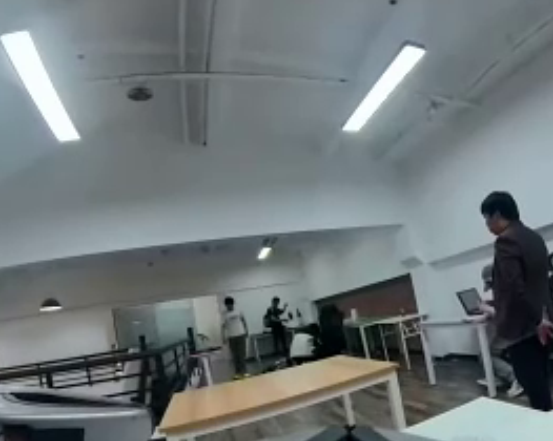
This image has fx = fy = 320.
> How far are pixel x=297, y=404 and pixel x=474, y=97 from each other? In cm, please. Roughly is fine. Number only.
321
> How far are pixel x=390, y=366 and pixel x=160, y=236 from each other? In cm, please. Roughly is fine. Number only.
261
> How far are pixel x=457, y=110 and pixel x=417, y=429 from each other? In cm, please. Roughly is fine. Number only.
345
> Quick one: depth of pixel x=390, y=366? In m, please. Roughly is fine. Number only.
1.40
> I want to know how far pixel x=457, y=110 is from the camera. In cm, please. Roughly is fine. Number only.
308
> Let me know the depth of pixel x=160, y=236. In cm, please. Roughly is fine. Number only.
327
